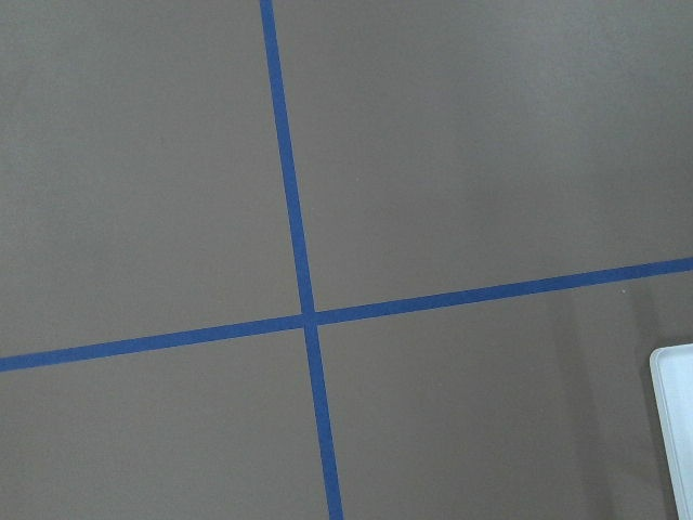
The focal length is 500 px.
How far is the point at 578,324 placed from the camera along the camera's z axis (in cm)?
37.6

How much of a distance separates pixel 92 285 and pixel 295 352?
6.11 inches

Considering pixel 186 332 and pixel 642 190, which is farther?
pixel 642 190

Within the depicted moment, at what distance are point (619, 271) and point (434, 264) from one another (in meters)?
0.142

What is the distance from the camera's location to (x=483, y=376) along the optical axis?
369 millimetres

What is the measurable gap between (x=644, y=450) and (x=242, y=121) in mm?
386

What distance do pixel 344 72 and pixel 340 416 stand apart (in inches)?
10.32

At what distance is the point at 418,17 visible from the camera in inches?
15.90

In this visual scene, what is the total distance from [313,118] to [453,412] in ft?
0.799

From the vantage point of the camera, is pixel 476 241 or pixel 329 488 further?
pixel 476 241

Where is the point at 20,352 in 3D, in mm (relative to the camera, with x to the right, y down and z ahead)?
(-233, 64, 358)

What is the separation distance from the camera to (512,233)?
38.4 cm

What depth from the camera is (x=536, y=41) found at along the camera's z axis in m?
0.405

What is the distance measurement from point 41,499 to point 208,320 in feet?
0.543

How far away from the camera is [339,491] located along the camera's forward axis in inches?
13.94

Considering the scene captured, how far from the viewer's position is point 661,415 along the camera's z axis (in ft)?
1.204

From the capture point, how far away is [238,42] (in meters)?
0.395

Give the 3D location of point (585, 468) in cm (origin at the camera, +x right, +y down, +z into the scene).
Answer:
(17.2, 14.8, 36.3)

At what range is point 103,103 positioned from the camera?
385 millimetres

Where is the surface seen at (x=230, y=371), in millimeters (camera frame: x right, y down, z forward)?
(-84, 78, 362)
